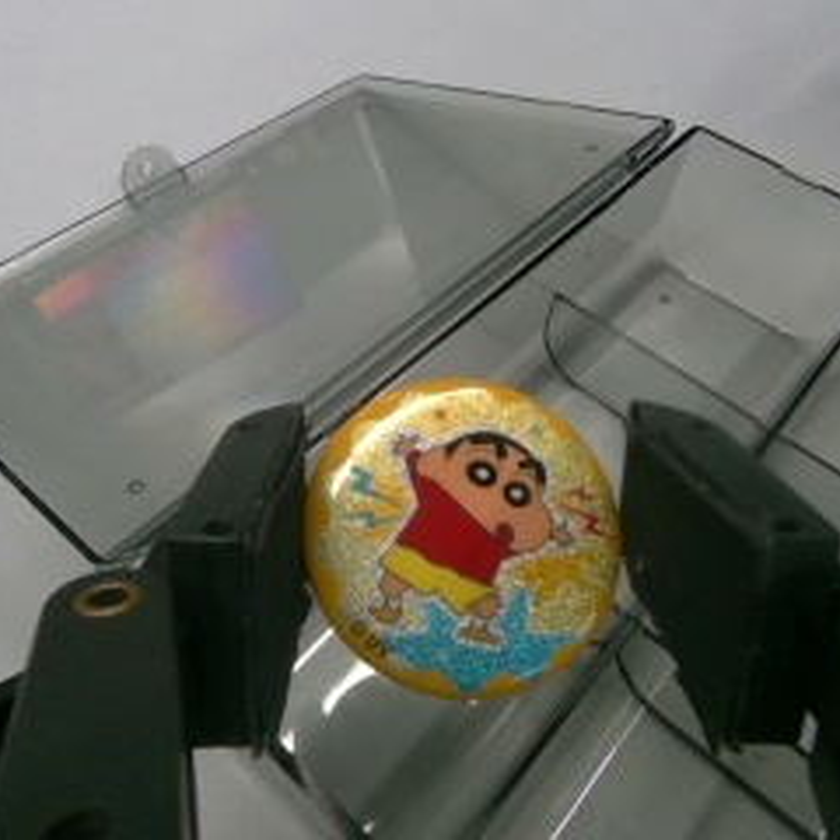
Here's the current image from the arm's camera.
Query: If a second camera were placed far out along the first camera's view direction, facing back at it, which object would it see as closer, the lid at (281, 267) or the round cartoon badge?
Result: The lid
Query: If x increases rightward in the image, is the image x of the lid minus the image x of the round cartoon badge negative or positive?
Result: Negative
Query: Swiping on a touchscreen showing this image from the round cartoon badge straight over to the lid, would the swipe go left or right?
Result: Left
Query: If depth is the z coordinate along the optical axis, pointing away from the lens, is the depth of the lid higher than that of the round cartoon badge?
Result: Yes
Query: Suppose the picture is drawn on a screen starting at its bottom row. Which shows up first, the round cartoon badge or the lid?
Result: The round cartoon badge
